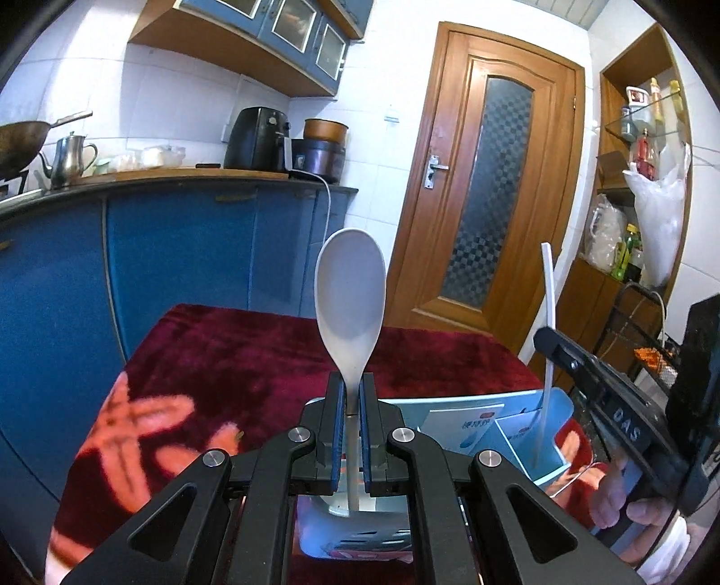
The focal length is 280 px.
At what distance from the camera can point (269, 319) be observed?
39.6cm

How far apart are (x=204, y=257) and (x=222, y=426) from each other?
53.8cm

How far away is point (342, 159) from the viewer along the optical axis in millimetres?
1249

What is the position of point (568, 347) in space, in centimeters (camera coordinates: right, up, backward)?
(14.0, -2.6, -14.0)

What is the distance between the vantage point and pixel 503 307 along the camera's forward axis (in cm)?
134.4

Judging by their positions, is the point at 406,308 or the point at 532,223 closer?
the point at 532,223

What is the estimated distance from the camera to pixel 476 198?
121.7cm

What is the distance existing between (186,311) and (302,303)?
935mm

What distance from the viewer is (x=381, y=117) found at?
1.206 metres

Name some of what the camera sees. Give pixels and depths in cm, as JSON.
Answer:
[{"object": "red-clothed tabletop", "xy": [225, 351], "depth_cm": 30.5}, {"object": "light blue holder", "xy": [556, 405], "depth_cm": 16.4}, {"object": "grey spoon", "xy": [351, 297], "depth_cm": 12.2}]

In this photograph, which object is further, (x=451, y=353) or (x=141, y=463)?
(x=451, y=353)

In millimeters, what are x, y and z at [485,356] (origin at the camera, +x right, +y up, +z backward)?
(216, -80, -416)

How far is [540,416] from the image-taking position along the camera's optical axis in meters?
0.173

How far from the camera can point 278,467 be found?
2.45 inches

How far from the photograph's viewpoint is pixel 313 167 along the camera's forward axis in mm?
1173

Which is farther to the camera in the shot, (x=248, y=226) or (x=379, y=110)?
(x=379, y=110)

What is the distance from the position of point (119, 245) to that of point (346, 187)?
1.094 meters

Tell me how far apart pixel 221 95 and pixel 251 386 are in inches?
50.69
